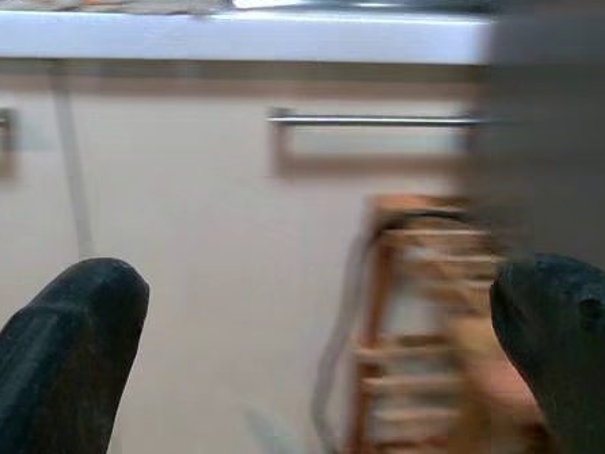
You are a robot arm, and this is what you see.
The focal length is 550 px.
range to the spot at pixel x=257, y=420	27.3 inches
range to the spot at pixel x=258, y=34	18.0 inches
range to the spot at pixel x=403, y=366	22.8 inches
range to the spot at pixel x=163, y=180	20.6 inches
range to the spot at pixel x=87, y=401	2.9 inches
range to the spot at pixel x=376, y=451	26.1 inches
